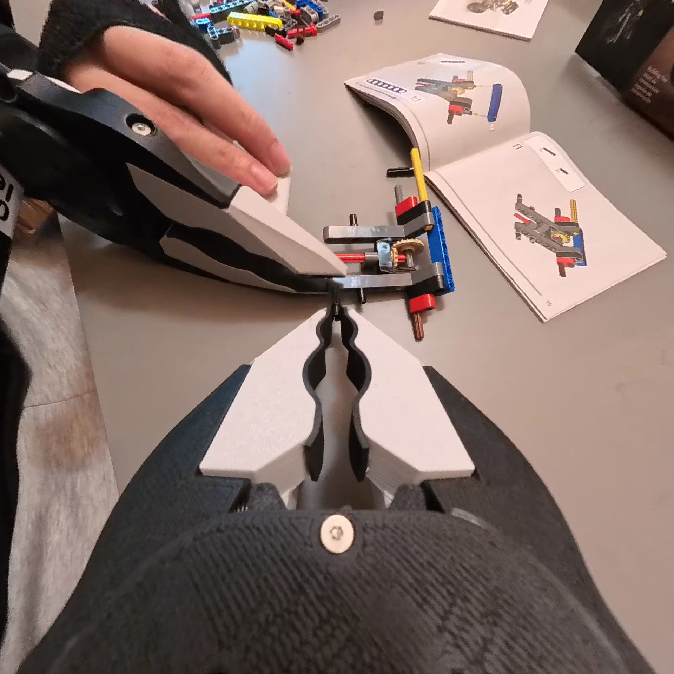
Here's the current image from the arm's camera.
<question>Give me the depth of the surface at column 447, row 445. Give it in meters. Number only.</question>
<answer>0.069</answer>
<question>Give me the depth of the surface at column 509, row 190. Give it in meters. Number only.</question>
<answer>0.205</answer>
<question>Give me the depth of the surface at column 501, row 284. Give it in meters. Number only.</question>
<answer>0.181</answer>
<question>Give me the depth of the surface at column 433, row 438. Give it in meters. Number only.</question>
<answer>0.071</answer>
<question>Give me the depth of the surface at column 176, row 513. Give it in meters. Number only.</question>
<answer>0.056</answer>
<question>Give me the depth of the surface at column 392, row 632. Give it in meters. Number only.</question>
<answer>0.040</answer>
